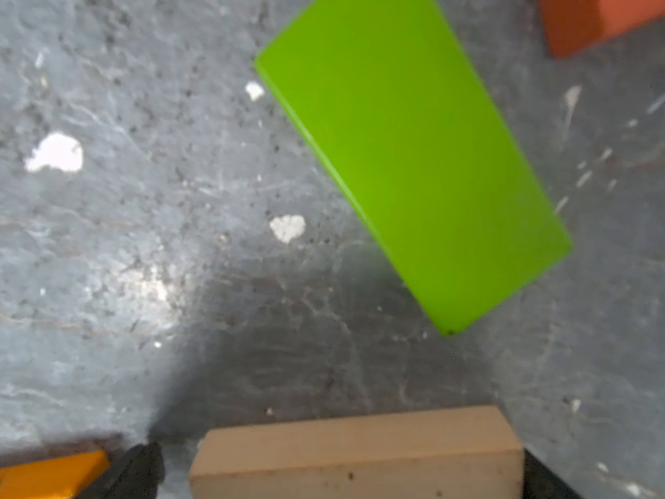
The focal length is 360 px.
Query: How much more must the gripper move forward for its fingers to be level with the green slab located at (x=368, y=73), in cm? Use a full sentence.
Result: Depth-wise, along the approach, the green slab located at (x=368, y=73) lies in front of the fingers by 0.5 centimetres.
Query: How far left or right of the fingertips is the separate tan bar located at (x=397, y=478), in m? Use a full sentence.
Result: To line the gripper up with the separate tan bar located at (x=397, y=478), it needs to move 0.016 metres right.
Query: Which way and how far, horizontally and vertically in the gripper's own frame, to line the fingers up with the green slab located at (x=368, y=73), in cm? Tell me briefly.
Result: You'd move 0.7 centimetres right and 8.6 centimetres up.
